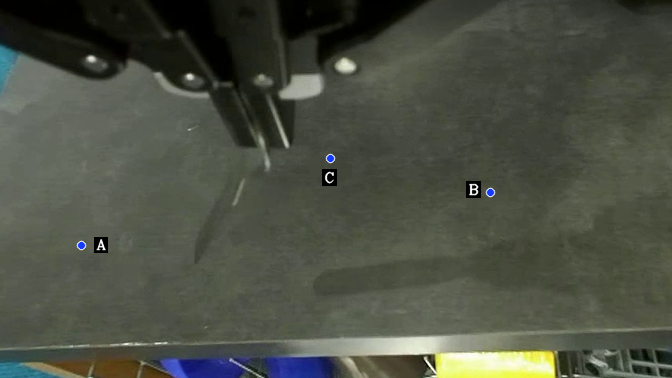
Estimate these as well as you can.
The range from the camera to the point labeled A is 47.9 centimetres.
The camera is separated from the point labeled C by 43.8 centimetres.
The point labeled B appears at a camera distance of 37.9 centimetres.
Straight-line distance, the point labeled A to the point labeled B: 32.6 centimetres.
